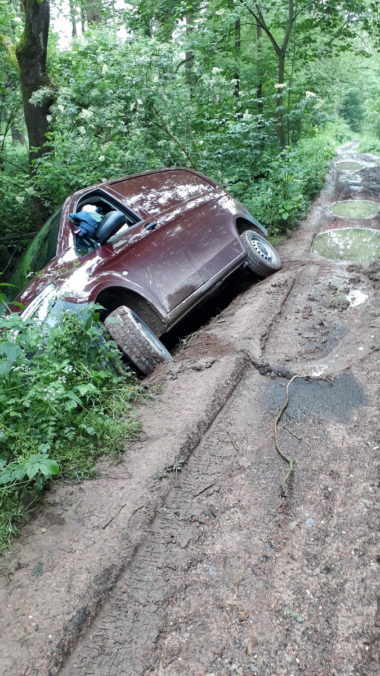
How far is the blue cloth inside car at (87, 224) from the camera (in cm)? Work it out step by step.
Edge pixels: (68, 217), (102, 217)
Actual span ≈ 33.5 cm
Apparent span = 102 - 68 = 34 px
Focal length ≈ 450 px
Distance = focal length · actual span / apparent span = 450 · 33.5 / 34 = 443.4 cm
